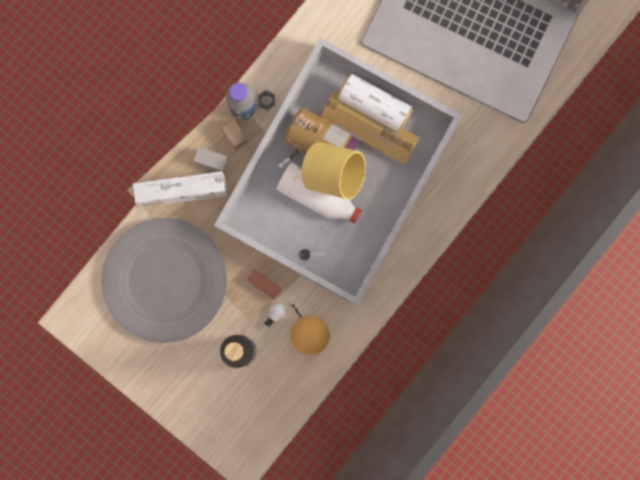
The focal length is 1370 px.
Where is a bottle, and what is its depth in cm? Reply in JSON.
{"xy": [238, 351], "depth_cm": 233.8}
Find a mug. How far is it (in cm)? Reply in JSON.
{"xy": [333, 170], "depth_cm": 242.4}
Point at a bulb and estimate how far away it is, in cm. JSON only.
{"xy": [275, 314], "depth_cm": 254.8}
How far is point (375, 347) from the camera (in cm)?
334.2
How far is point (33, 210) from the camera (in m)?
3.363
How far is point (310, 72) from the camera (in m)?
2.586
